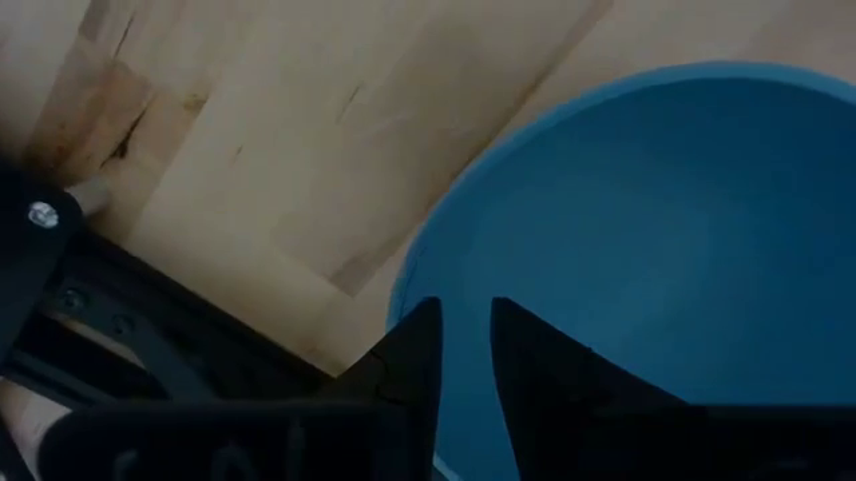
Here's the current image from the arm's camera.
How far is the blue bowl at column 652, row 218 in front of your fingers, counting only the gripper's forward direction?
Looks like 2.6 in.
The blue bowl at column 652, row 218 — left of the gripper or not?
no
